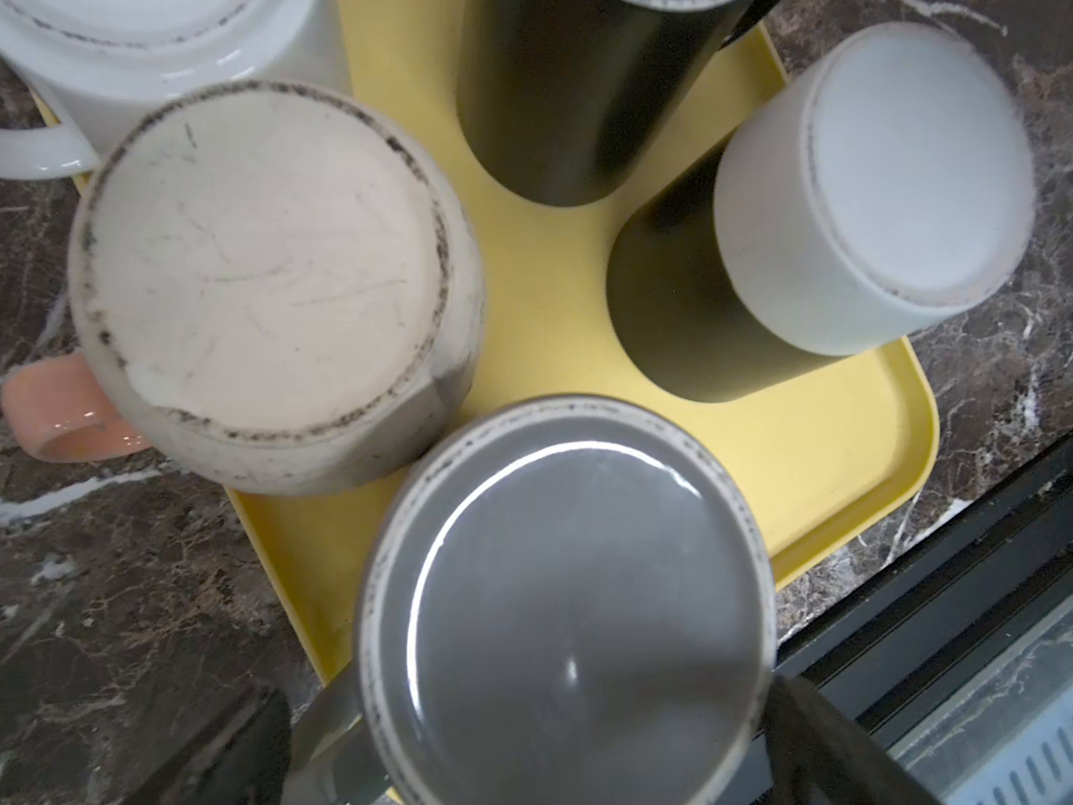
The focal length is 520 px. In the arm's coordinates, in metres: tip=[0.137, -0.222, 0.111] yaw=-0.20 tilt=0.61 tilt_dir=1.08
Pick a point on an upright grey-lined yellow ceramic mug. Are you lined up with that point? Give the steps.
Upright grey-lined yellow ceramic mug: at (563, 581)
Going straight down, the gripper lands at: (523, 719)
Error right in the picture: about 0.005 m
Error up in the picture: about 0.024 m
Picture right, in the arm's axes = (cos(yaw), sin(yaw)) = (cos(-0.20), sin(-0.20)) = (0.980, -0.199)
Picture up, in the arm's axes = (-sin(yaw), cos(yaw)) = (0.199, 0.980)
Move = error right * picture right + error up * picture up = 0.005 * (0.980, -0.199) + 0.024 * (0.199, 0.980) = (0.010, 0.023) m
Target = tip + move = (0.137, -0.222) + (0.010, 0.023) = (0.147, -0.199) m
Length of the move = sqrt(0.010^2 + 0.023^2) = 0.025 m
Lined up (within 0.02 m)? 0.025 >= 0.02, so no
